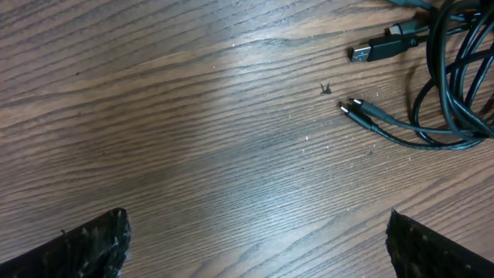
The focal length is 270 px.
What would it take, sideways and vertically, for the arm to point at the USB plug at [372, 50], in centimeters?
right 7.7 centimetres, up 4.1 centimetres
How far would the fingers have to move in a straight line to touch the thin silver-tipped plug at [357, 115], in centimeters?
roughly 13.3 centimetres
How far must the end effector travel sideways and vertically to aim directly at the coil at [459, 74], in centimeters?
right 14.1 centimetres, up 2.5 centimetres
Forward gap along the gripper's axis between gripper tips and the coil at [459, 74], in centimeters?
roughly 11.7 centimetres
In gripper-forward terms, how far away is the USB plug at [372, 50] from the tips, in centimeters?
roughly 11.8 centimetres
